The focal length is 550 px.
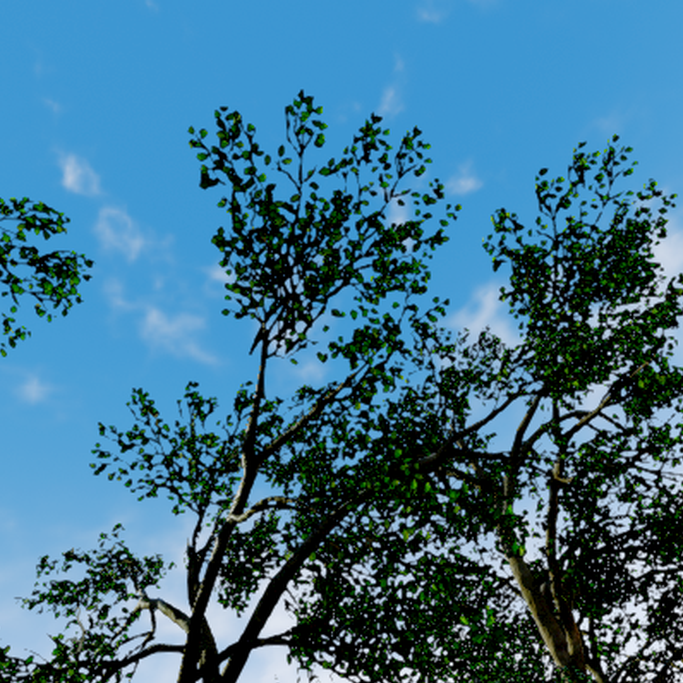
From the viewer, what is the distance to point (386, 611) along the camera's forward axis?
795 centimetres

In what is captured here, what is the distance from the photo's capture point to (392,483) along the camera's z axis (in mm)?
6106

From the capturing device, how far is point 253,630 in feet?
26.7

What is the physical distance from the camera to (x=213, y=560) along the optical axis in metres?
7.40

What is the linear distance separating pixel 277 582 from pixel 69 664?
294cm

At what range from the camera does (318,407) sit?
6473 millimetres

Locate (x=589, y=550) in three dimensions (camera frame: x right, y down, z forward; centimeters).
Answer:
(1222, 1022, 2526)

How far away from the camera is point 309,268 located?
672cm

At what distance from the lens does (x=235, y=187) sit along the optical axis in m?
6.12

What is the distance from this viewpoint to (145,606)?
10.8m

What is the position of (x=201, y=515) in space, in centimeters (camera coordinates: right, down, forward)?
(-239, 307, 1002)

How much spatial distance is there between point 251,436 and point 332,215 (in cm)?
294

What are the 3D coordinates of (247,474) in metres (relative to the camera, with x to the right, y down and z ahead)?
(-1.14, 1.69, 7.15)

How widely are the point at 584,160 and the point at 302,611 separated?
1603cm

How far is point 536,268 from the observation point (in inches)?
671
